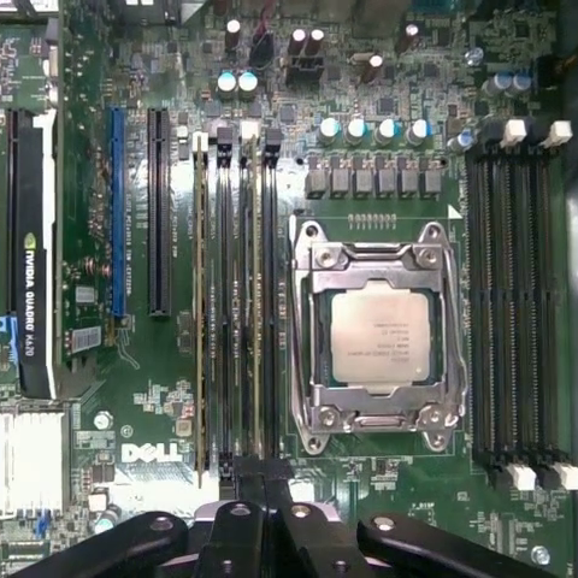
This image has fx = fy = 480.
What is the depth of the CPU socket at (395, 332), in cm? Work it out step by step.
Physical size ≈ 7.5 cm
Endpoints: (291, 336), (460, 331)
Size in the image = √((460 - 291)² + (336 - 331)²) = 169 px
Depth = focal length × physical size / size in the image = 480 × 7.5 / 169 = 21.3 cm
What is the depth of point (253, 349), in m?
0.210
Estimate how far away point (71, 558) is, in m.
0.092
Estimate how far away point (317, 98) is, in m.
0.217
